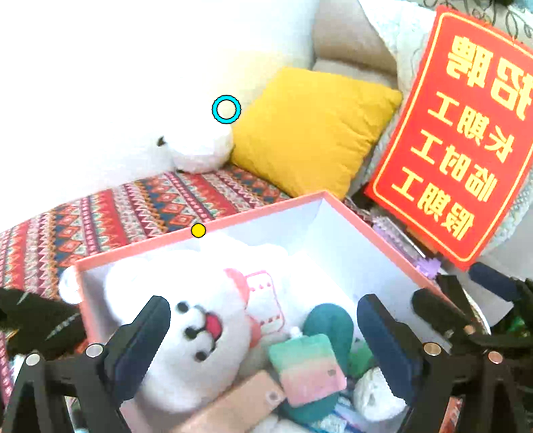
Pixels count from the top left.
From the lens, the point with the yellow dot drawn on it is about 25.8cm away.
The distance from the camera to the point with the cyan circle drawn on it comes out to 62.2cm.
